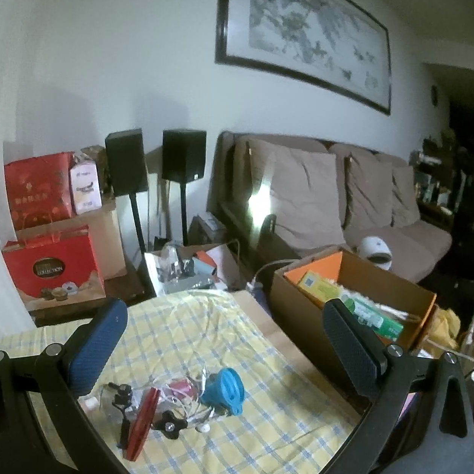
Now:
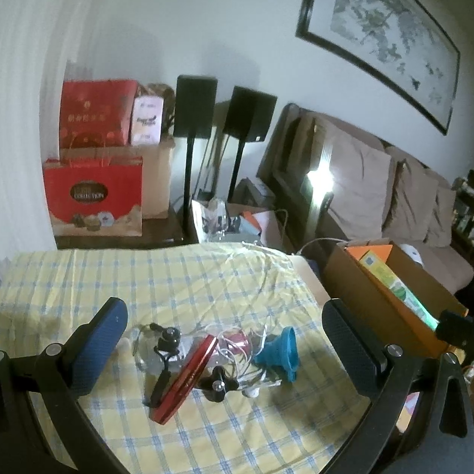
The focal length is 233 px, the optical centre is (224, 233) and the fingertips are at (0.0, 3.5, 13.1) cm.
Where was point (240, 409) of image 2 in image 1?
[196, 443]
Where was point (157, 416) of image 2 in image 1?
[128, 455]
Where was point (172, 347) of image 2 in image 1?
[126, 400]
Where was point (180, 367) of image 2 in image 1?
[136, 415]
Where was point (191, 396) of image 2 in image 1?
[152, 437]
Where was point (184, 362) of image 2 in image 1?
[137, 411]
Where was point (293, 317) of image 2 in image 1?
[237, 354]
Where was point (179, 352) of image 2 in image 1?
[132, 403]
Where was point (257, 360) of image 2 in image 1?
[204, 400]
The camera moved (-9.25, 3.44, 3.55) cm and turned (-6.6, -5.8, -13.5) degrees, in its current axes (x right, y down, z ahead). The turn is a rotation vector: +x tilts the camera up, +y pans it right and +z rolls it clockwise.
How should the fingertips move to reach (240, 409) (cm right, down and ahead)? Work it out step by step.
Same point in image 1: (196, 443)
Lens distortion: too large to triangulate
Estimated depth ~ 20.9 cm
Right of the camera ~ 1.8 cm
Down from the camera ~ 20.1 cm
From the fingertips = (right, down, depth) - fingertips = (1.8, 20.1, 20.9) - (0.0, 3.5, 13.1) = (1.8, 16.6, 7.8) cm
If I closed now, would that point be between the fingertips? no
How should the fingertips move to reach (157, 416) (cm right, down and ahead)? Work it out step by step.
Same point in image 1: (128, 455)
Lens distortion: too large to triangulate
Estimated depth ~ 17.9 cm
Right of the camera ~ -6.9 cm
Down from the camera ~ 19.0 cm
From the fingertips = (right, down, depth) - fingertips = (-6.9, 19.0, 17.9) - (0.0, 3.5, 13.1) = (-6.9, 15.5, 4.8) cm
If I closed now, would that point be between the fingertips? no
